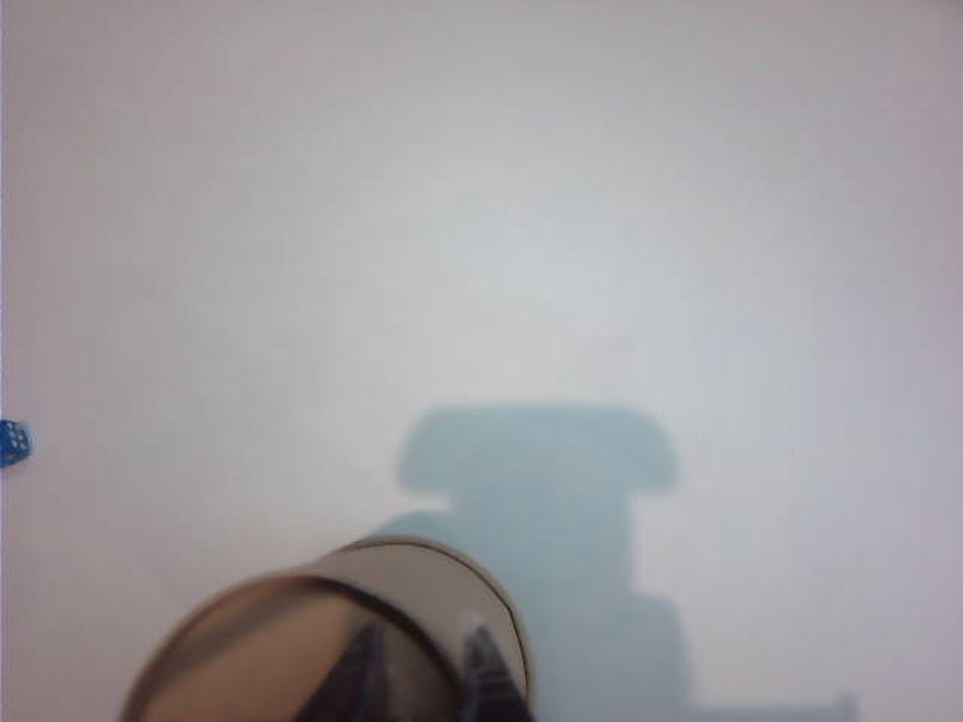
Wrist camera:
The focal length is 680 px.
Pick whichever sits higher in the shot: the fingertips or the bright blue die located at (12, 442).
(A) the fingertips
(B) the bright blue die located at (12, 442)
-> B
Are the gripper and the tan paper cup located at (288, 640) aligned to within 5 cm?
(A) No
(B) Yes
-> B
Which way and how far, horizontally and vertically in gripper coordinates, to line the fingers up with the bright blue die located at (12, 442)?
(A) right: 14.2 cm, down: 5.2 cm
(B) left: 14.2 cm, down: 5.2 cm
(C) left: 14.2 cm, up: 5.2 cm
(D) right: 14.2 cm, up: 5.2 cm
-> B
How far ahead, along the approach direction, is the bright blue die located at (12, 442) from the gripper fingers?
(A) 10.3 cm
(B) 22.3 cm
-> A
